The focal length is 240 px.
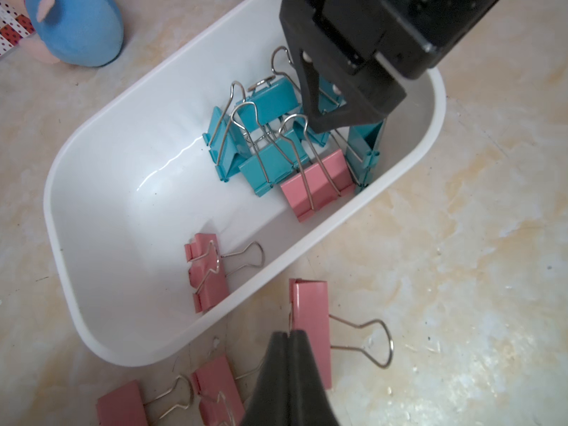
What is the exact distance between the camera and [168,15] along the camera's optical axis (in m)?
0.286

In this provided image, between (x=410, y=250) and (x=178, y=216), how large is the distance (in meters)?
0.188

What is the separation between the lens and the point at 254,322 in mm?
178

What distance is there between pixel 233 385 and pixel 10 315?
0.223 m

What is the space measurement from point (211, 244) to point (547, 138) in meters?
0.259

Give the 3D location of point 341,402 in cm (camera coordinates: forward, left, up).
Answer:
(15.5, -3.7, -11.4)

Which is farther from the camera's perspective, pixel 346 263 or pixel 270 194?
pixel 270 194

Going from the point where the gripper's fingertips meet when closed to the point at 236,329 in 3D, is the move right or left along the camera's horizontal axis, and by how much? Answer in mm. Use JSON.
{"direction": "left", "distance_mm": 36}

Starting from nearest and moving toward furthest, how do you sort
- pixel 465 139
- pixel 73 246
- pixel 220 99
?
1. pixel 73 246
2. pixel 465 139
3. pixel 220 99

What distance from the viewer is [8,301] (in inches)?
8.83

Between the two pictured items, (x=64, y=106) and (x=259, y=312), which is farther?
(x=64, y=106)

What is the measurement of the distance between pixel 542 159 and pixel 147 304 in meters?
0.305

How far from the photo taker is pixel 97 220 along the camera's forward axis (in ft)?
0.616

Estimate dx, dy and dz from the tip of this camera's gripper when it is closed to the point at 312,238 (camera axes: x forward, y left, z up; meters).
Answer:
(0.023, -0.014, 0.038)

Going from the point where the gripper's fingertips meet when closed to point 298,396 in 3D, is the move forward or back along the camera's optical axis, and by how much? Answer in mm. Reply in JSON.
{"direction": "back", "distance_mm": 37}

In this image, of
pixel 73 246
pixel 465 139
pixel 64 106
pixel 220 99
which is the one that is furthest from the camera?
pixel 64 106

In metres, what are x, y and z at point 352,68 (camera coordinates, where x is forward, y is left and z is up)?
(0.100, -0.029, 0.057)

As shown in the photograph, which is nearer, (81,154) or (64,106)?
(81,154)

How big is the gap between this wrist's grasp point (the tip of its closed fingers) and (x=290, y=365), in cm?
2.4

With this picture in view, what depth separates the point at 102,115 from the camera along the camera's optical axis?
0.171m

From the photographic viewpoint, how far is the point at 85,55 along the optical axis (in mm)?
253

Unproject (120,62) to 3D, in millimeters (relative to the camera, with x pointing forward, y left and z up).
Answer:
(280, 192, 165)

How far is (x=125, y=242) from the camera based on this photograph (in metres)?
0.202

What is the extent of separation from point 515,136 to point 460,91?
0.169 ft

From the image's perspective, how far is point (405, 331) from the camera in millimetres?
158

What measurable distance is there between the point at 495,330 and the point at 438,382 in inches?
1.86

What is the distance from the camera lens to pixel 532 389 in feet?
0.456
